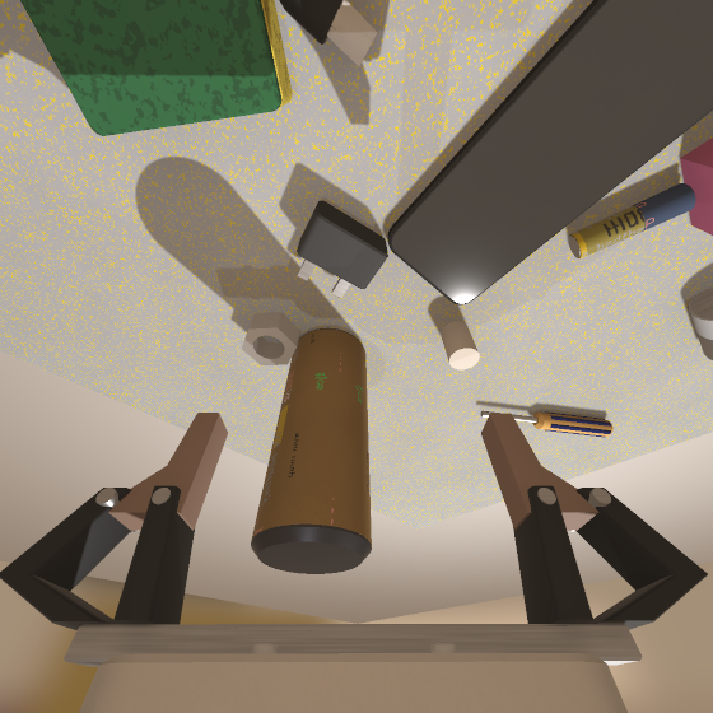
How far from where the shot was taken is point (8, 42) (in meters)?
0.13

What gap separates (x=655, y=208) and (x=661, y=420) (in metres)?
0.23

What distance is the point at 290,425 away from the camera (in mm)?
163

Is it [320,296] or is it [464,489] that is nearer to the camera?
[320,296]

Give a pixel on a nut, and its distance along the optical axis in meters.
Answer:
[268,348], 0.226 meters

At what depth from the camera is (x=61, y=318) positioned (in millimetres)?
218

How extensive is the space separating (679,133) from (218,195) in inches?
8.39

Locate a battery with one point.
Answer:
(633, 220)

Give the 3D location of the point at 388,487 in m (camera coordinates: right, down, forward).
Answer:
(0.039, 0.156, 0.383)

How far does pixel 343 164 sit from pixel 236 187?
5.5cm

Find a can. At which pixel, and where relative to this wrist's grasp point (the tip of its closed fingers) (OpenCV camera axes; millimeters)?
[318, 462], offset (-16, 23, 27)

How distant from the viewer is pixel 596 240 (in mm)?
166

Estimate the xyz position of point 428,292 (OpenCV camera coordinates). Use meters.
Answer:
(0.045, -0.041, 0.203)

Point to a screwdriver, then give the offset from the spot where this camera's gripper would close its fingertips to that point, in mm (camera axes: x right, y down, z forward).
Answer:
(565,423), offset (180, 33, 158)

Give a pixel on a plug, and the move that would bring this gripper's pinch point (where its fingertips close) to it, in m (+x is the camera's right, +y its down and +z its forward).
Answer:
(340, 248), offset (-0.007, -0.078, 0.043)

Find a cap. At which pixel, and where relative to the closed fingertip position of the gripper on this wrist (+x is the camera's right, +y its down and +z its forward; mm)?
[460, 345], offset (65, -31, 83)

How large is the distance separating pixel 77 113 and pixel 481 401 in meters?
0.30

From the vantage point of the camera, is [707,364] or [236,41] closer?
[236,41]

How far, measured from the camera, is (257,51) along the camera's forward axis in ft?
0.34

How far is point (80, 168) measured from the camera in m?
0.16

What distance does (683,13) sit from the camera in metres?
0.12

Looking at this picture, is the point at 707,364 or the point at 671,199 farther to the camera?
the point at 707,364

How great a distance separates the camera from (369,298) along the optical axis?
206mm
